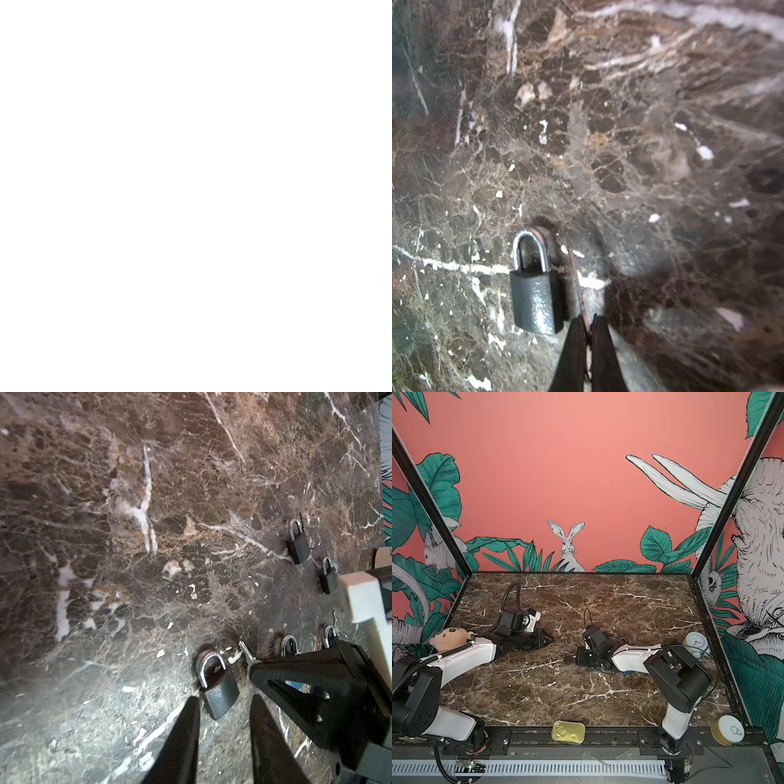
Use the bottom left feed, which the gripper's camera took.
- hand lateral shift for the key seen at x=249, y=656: 1 in right
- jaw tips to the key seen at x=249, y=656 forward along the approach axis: 4 in
